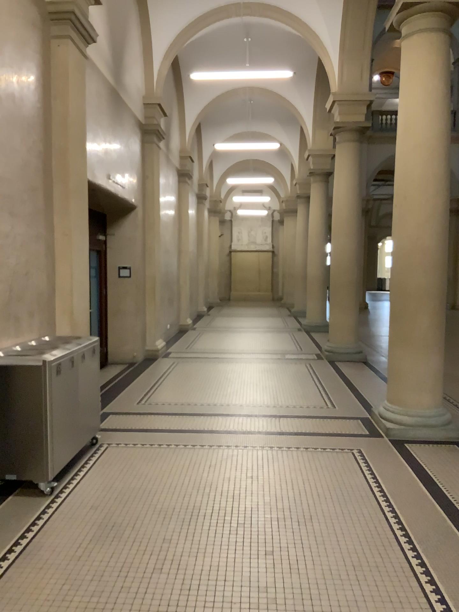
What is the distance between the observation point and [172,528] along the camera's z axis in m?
3.23

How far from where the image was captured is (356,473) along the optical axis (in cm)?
405

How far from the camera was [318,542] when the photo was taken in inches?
121

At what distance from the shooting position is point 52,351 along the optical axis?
3949 mm

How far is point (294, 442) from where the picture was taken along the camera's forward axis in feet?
15.6

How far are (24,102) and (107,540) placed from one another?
3534 mm

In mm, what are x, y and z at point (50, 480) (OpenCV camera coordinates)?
(-1308, 1330, 3760)

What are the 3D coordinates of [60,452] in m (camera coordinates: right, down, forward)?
(-1.27, 1.15, 3.87)

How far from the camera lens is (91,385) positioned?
15.6 ft

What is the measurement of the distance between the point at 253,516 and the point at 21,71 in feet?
13.0

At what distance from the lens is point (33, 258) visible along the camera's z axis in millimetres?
4586

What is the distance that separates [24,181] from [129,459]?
100 inches

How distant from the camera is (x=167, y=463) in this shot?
13.9 ft

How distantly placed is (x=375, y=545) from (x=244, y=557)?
0.79 meters

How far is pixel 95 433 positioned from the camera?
4914 millimetres

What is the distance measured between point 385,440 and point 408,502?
48.5 inches

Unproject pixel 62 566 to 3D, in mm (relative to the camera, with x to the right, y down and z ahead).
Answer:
(-918, 1475, 2828)
